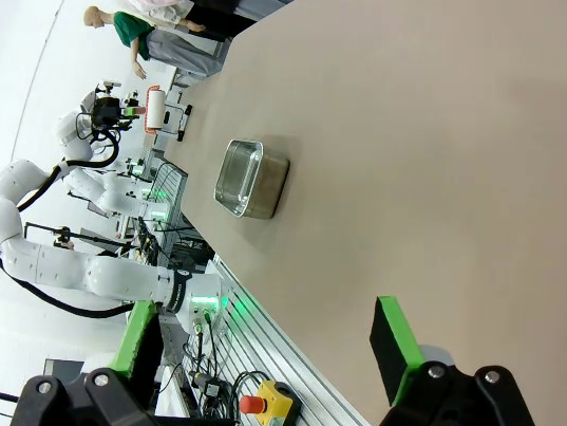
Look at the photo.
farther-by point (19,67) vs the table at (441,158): 2846 millimetres
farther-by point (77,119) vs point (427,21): 660 millimetres
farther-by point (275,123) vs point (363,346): 321 millimetres
